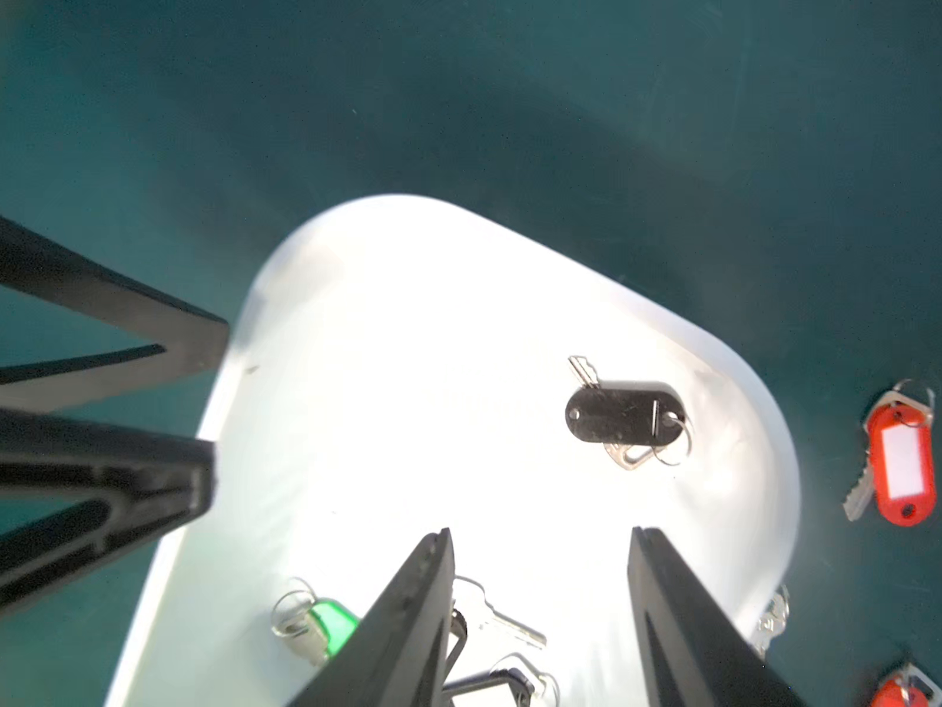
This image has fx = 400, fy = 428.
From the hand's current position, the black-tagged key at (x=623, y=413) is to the right.
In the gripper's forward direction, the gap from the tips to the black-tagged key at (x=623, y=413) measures 0.072 m.
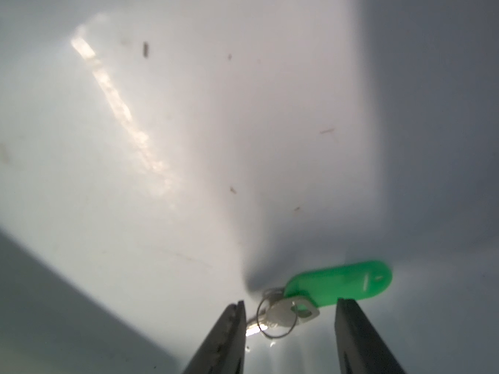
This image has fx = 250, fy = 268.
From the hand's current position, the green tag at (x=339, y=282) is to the right.
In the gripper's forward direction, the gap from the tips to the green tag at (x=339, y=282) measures 0.016 m.
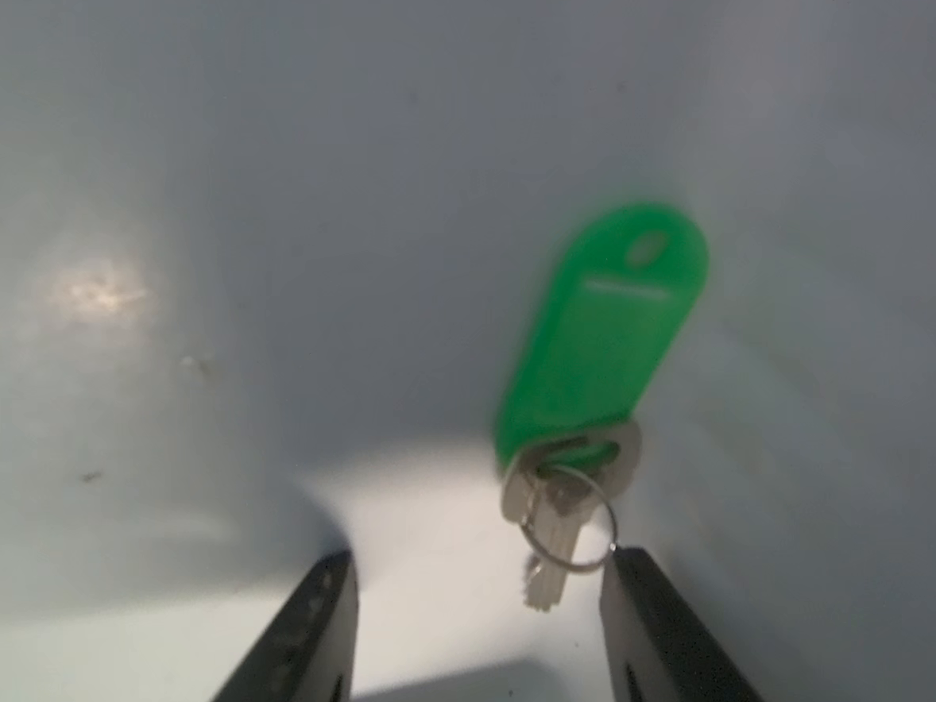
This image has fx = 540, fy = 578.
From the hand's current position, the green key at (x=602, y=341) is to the right.
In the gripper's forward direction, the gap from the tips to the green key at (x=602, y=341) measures 0.007 m.
